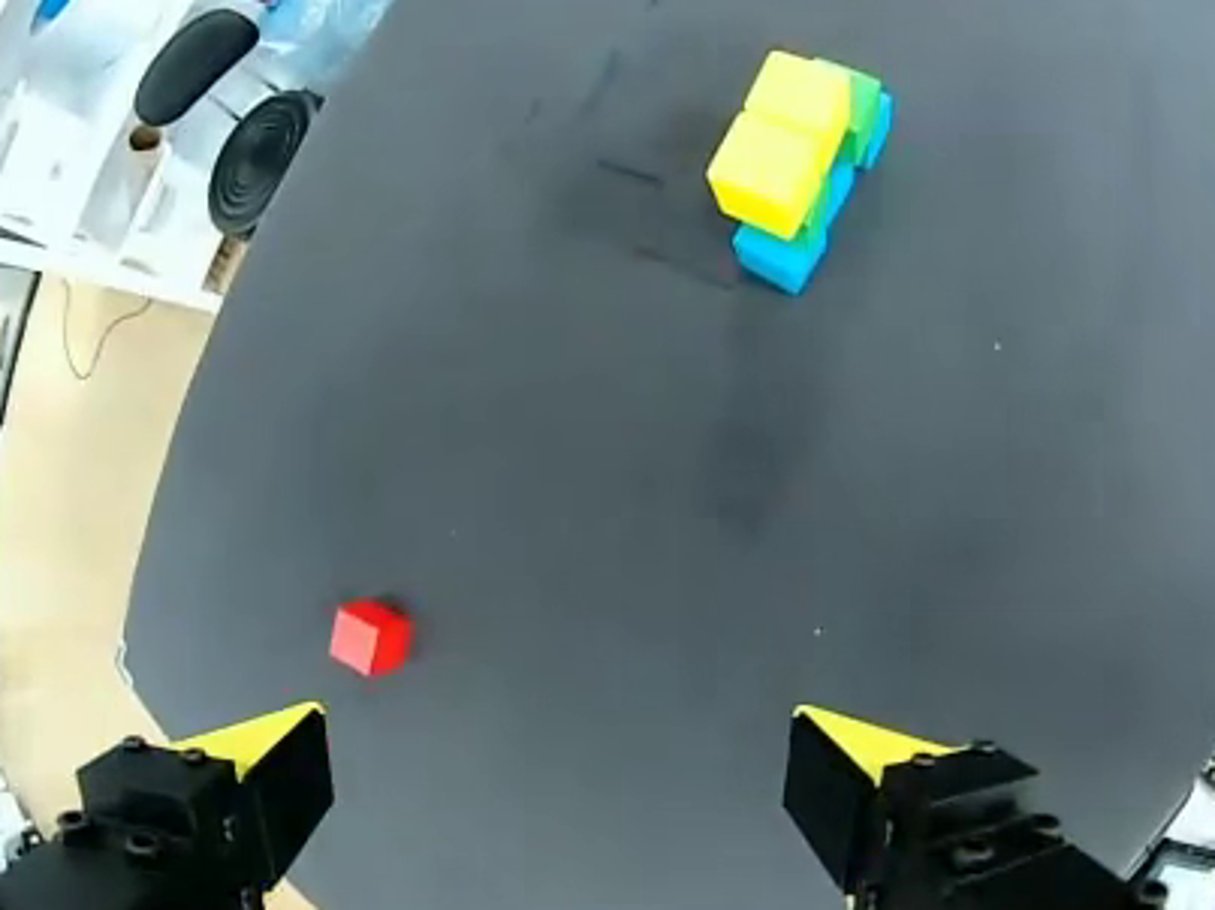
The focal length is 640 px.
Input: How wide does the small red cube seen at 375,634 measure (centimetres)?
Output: About 4.1 cm.
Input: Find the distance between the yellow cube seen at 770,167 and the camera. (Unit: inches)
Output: About 7.2 in.
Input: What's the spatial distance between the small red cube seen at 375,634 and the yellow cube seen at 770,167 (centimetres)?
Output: About 28.1 cm.
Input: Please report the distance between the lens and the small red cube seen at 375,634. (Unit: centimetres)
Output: About 31.7 cm.
